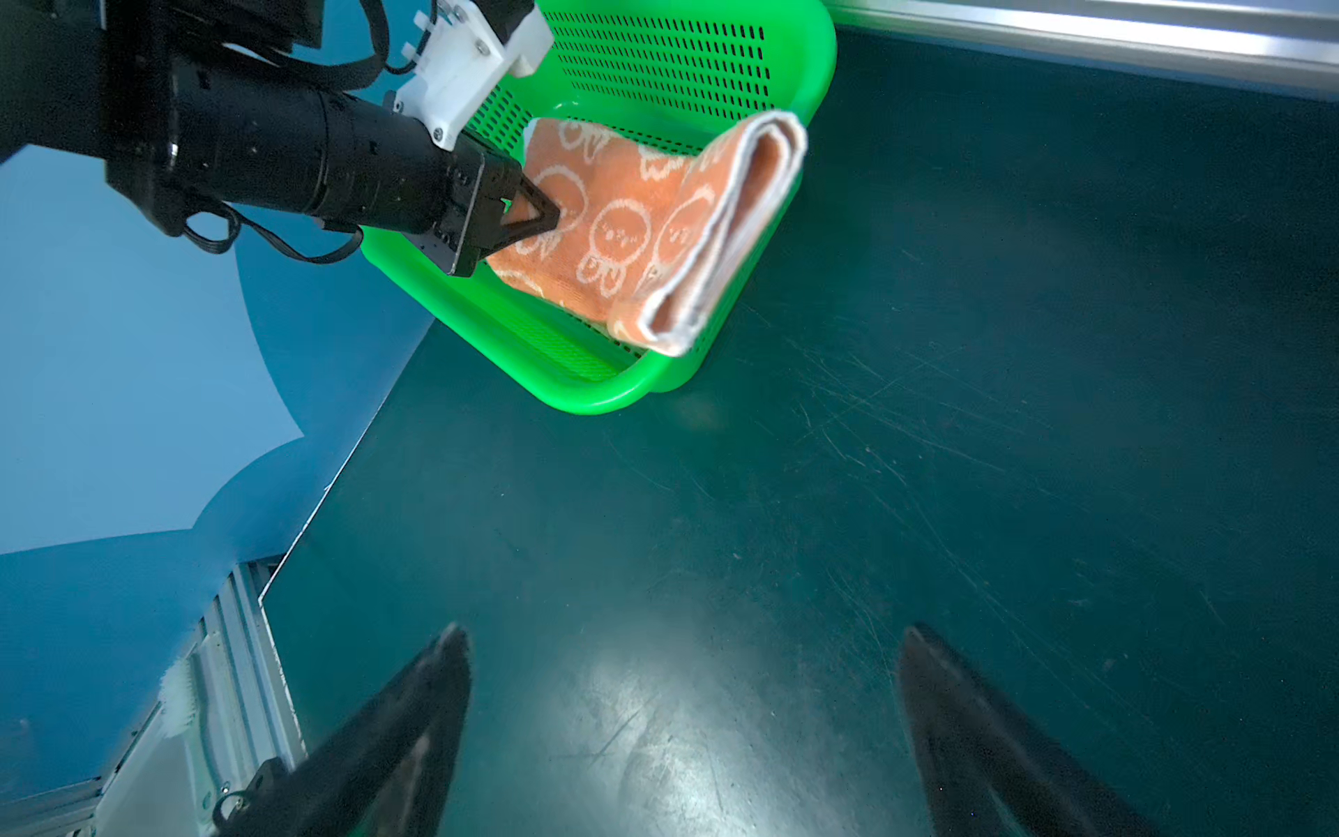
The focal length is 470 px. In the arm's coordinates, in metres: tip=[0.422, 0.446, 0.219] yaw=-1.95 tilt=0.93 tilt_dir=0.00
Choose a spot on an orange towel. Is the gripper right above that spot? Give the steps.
Orange towel: pixel (637, 210)
Going straight down, the gripper lands at: (825, 607)
Gap right in the image ≈ -0.081 m
Gap up in the image ≈ 0.228 m
Image right, in the arm's axes = (cos(yaw), sin(yaw)) = (cos(-1.95), sin(-1.95)) = (-0.370, -0.929)
Image up, in the arm's axes = (-sin(yaw), cos(yaw)) = (0.929, -0.370)
Move = gap right × image right + gap up × image up = -0.081 × (-0.370, -0.929) + 0.228 × (0.929, -0.370) = (0.242, -0.009) m
Target = tip + move = (0.422, 0.446) + (0.242, -0.009) = (0.664, 0.437) m
Distance to move = √(0.242² + (-0.009)²) = 0.242 m
Lined up (within 0.02 m)? 0.242 ≥ 0.02, so no
